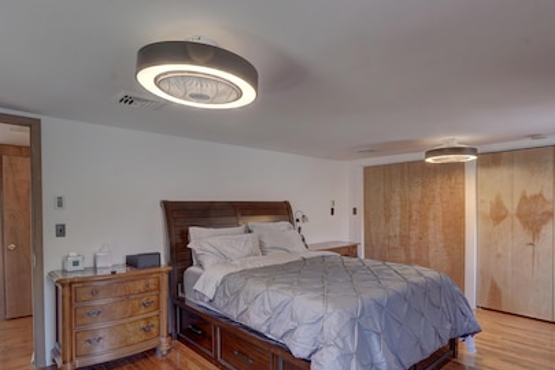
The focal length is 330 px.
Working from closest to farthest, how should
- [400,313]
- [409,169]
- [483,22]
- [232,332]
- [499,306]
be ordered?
1. [483,22]
2. [400,313]
3. [232,332]
4. [499,306]
5. [409,169]

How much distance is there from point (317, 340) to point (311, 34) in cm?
172

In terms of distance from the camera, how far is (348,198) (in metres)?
6.17

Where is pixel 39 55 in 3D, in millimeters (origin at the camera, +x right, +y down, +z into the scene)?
(-1310, -703, 2083)

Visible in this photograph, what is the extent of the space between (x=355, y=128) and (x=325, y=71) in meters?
1.52

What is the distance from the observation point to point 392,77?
7.21 feet

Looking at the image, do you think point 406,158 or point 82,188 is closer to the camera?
point 82,188

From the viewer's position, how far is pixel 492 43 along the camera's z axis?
1710mm

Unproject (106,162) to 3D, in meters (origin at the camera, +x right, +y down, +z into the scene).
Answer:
(-1.72, -0.20, 3.63)

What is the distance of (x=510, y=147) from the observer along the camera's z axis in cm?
415

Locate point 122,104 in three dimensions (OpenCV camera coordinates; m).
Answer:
(-1.24, -0.63, 2.95)

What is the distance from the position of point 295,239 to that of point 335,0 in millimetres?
3212

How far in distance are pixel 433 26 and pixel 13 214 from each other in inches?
201

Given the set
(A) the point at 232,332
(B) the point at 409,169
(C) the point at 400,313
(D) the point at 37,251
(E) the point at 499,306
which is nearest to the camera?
(C) the point at 400,313

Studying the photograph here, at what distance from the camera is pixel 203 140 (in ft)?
14.0

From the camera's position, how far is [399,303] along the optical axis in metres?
2.25

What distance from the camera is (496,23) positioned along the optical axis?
5.05ft

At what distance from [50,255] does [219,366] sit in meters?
1.88

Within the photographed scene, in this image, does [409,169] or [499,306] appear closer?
[499,306]

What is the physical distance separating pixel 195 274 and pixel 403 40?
9.20 ft

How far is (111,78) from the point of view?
2398 mm

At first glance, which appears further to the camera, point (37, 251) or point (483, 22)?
point (37, 251)

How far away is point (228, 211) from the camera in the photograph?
4.28m
